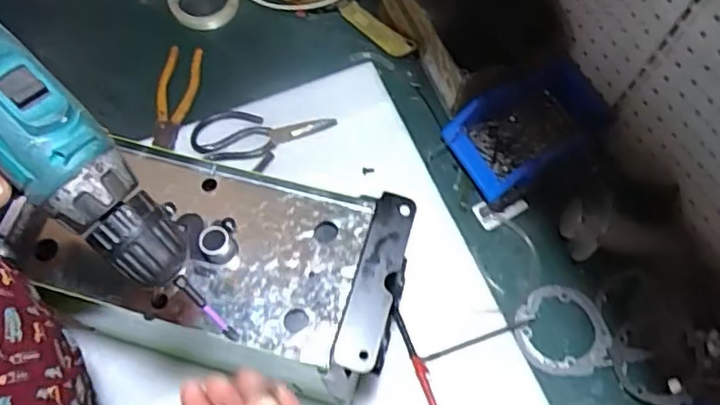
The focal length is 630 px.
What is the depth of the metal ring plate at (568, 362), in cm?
75.2
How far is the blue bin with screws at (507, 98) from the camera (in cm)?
82.0
